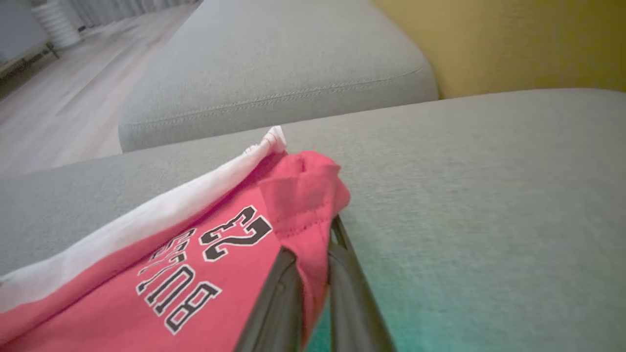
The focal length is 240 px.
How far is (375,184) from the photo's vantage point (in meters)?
0.17

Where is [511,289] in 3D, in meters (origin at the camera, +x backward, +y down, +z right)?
(-0.116, 0.046, 0.097)

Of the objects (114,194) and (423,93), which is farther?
(423,93)

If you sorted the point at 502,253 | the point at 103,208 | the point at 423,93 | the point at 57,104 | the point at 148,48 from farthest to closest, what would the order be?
the point at 148,48 → the point at 57,104 → the point at 423,93 → the point at 103,208 → the point at 502,253

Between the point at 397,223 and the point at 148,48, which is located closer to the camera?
the point at 397,223

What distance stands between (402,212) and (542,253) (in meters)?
0.07

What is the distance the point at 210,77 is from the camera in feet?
1.27

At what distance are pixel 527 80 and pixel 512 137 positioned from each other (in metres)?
0.22

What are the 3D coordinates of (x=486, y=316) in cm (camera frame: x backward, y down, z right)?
(-10.9, 5.6, 8.0)

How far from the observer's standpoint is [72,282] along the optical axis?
0.12 metres

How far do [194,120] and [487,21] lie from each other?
43.4cm

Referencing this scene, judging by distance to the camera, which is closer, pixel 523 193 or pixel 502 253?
pixel 502 253

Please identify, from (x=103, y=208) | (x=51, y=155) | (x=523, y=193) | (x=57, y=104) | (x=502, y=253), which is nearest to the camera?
(x=502, y=253)

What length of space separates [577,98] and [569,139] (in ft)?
0.31

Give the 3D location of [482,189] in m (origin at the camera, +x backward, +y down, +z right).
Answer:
(-0.157, -0.004, 0.111)

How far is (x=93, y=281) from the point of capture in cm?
11.9

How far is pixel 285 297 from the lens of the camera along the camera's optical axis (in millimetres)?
64

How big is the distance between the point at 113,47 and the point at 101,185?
250.6cm

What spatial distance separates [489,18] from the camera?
0.30m

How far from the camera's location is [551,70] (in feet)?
1.02

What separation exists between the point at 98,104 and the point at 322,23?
4.504ft

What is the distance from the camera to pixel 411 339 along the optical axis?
4.21 inches

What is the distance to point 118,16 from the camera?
2.57m
